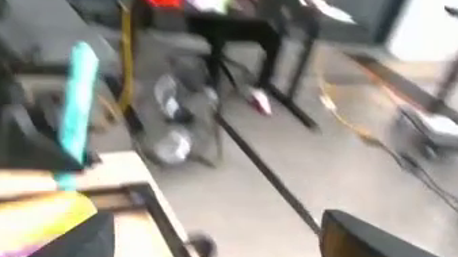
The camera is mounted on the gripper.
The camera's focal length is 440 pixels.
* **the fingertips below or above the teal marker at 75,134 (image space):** Below.
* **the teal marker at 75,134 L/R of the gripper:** Left.
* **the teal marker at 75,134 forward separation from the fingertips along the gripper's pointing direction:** 25 centimeters.
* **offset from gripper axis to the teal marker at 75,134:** Left 10 centimeters, then down 6 centimeters.
